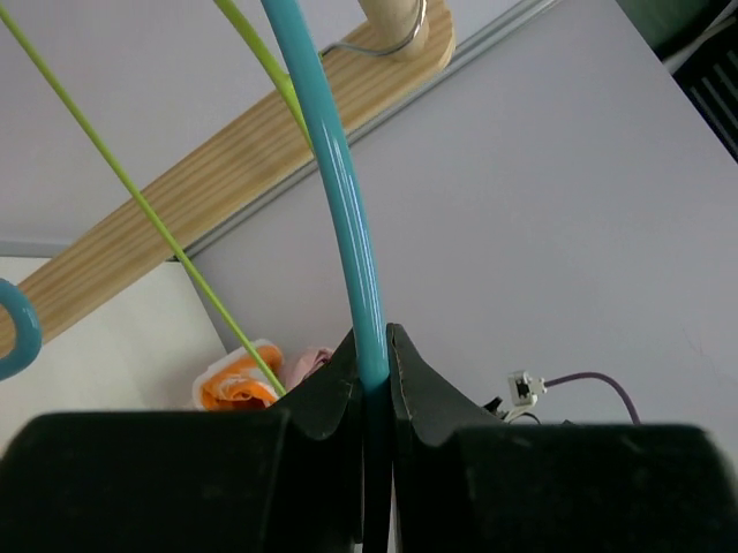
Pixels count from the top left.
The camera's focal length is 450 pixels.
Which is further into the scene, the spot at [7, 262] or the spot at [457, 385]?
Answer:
From the camera's viewpoint, the farther of the spot at [7, 262] and the spot at [457, 385] is the spot at [457, 385].
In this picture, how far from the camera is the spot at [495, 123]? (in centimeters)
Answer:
The distance from the camera to the spot at [495, 123] is 79.8 centimetres.
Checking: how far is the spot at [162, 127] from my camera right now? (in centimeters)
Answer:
In this image, the depth of the spot at [162, 127] is roughly 57.9 centimetres.
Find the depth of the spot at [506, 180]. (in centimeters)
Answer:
The z-distance from the camera to the spot at [506, 180] is 79.4 centimetres.
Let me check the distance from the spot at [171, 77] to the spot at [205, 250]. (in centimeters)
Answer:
A string stretched from the spot at [171, 77] to the spot at [205, 250] would measure 49.9 centimetres.
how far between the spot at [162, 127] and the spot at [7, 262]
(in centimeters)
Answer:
Between the spot at [162, 127] and the spot at [7, 262], the distance is 27.5 centimetres.
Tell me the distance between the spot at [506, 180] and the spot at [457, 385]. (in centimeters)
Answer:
The distance of the spot at [506, 180] from the spot at [457, 385] is about 37.9 centimetres.
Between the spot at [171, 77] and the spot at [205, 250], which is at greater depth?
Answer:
For the spot at [171, 77] versus the spot at [205, 250], the deeper object is the spot at [205, 250].
